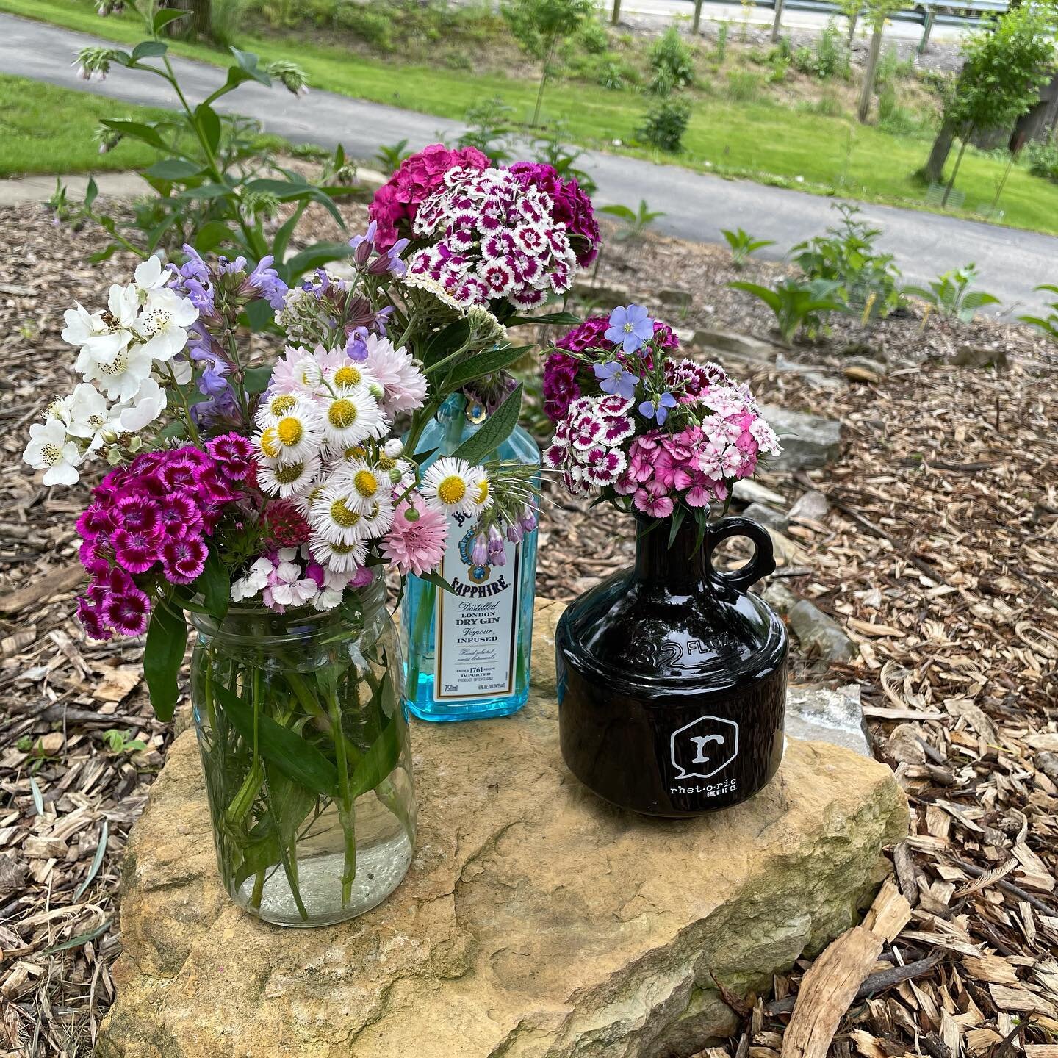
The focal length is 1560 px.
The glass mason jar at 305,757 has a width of 3.8 in.
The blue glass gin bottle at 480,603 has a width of 2.9 in.
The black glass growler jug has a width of 4.7 in.
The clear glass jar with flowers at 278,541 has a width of 7.7 in.
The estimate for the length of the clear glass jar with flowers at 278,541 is 11.3 in.
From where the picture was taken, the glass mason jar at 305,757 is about 27.7 in away.
